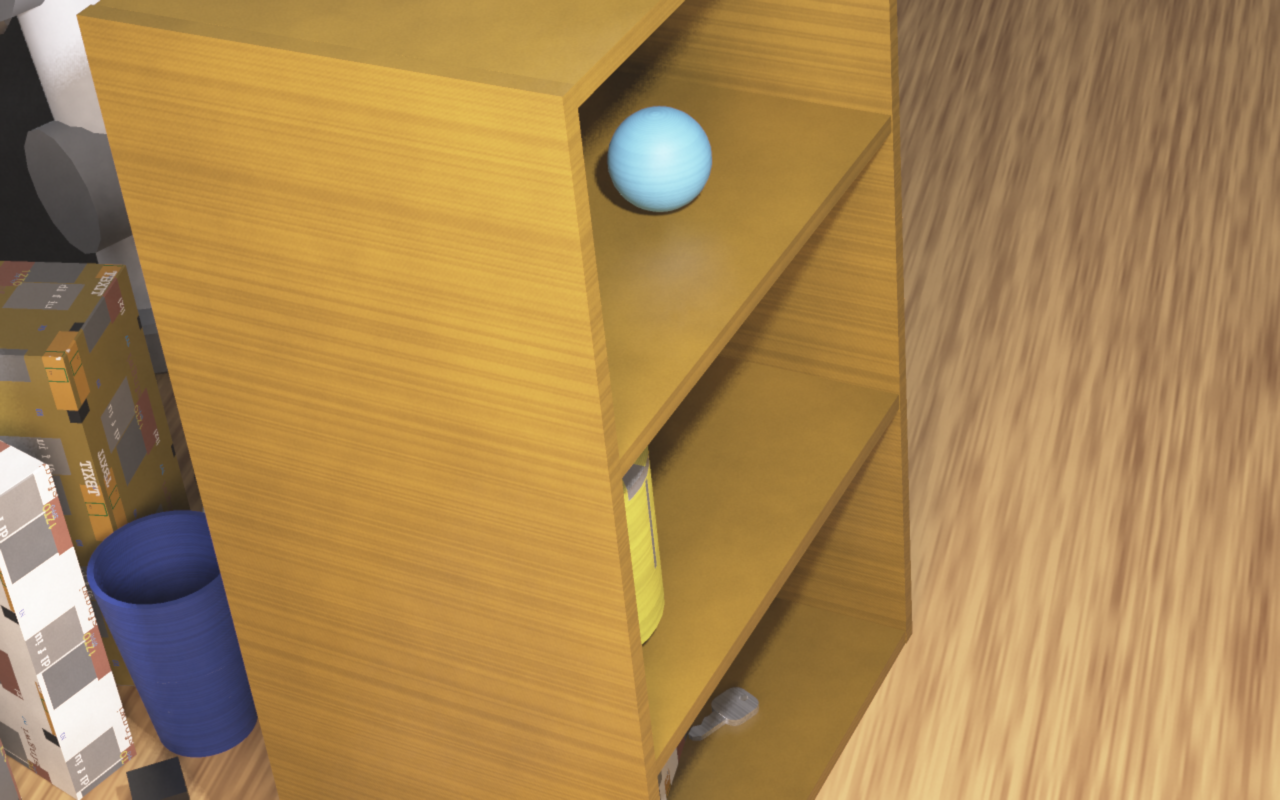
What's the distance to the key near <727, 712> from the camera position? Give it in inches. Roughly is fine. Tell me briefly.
Approximately 41 inches.
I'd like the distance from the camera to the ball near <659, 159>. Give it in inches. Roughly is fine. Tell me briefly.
Estimated at 33 inches.
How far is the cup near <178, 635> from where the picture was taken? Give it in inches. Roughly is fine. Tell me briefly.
Its depth is about 40 inches.
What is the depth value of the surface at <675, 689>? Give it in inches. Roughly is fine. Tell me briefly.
The camera is 34 inches from the surface at <675, 689>.
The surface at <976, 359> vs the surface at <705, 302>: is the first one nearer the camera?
No
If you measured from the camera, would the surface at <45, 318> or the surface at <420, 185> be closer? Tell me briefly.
It looks like the surface at <420, 185> is nearer.
